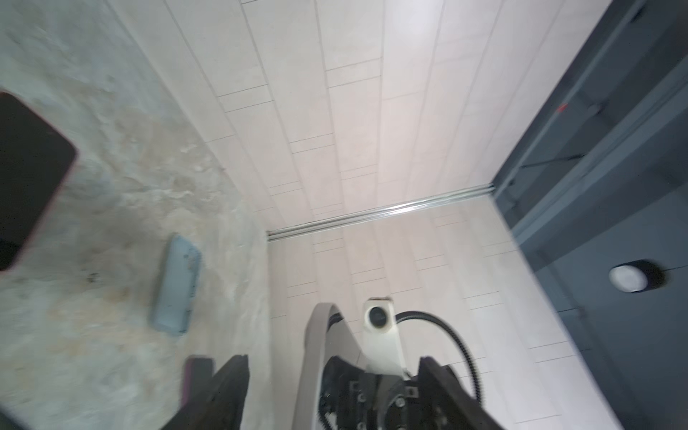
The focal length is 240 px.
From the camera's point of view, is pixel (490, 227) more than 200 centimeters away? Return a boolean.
false
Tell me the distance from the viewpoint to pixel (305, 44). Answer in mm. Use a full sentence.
Pixel (305, 44) lies at roughly 482 millimeters from the camera.
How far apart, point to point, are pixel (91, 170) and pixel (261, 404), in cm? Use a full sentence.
Pixel (261, 404) lies at a distance from pixel (91, 170) of about 61.7 centimeters.
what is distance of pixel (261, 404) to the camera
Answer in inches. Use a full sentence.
Pixel (261, 404) has a depth from the camera of 25.1 inches.
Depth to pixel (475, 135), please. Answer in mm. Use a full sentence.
From where the picture was taken, pixel (475, 135) is about 749 millimeters away.
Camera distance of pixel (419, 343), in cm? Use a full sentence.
The estimated depth of pixel (419, 343) from the camera is 77.8 centimeters.
